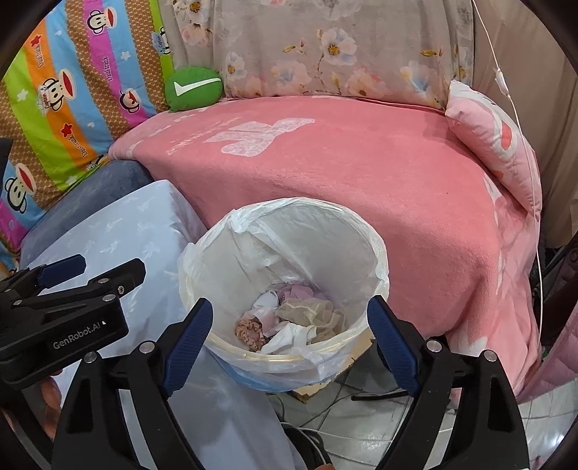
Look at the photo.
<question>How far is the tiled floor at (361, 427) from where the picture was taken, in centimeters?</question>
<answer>61.8 centimeters</answer>
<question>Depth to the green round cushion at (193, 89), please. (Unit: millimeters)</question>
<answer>947 millimeters</answer>
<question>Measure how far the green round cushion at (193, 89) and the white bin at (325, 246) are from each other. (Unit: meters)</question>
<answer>1.201 meters</answer>
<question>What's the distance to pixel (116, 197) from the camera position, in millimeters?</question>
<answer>643 millimeters</answer>
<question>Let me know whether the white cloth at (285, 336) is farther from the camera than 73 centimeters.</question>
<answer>no</answer>
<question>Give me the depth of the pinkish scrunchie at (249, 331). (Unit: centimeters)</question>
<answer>37.5 centimeters</answer>
